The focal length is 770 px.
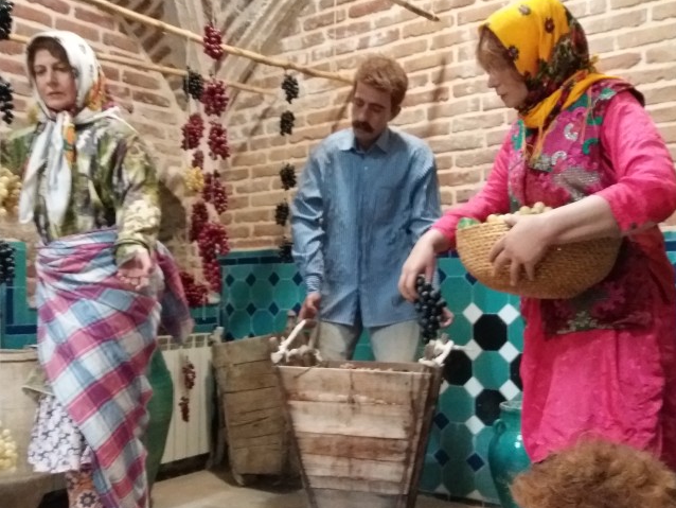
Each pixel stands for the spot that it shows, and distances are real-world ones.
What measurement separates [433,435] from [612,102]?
2.00 m

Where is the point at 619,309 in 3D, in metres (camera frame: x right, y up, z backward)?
(0.53, -0.10, -1.46)

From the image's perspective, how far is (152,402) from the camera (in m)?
2.82

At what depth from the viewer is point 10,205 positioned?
2067 mm

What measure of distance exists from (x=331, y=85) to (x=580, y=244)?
2.41 meters

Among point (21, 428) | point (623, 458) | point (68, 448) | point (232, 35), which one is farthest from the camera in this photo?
point (232, 35)

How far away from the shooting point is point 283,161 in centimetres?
377

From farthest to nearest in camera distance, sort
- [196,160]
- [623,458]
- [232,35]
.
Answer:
[232,35] → [196,160] → [623,458]

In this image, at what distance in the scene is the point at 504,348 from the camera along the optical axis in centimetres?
299

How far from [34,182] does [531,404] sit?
1381 millimetres

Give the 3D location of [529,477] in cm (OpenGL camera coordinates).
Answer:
(27, -32, -109)

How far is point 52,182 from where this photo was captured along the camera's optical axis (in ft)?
6.53

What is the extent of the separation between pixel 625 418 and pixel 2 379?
1.90 metres

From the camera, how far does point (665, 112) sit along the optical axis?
8.71 ft

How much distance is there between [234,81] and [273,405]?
1.66 m

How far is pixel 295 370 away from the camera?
226 cm

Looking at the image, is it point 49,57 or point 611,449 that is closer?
point 611,449

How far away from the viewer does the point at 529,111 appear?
1602 mm

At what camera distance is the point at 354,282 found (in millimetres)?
2710

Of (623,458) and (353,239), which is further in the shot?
(353,239)

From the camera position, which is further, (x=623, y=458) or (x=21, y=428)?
(x=21, y=428)

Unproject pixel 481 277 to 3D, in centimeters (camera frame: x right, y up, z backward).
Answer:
(28, -5, -149)

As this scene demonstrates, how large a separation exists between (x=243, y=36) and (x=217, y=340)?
153 cm
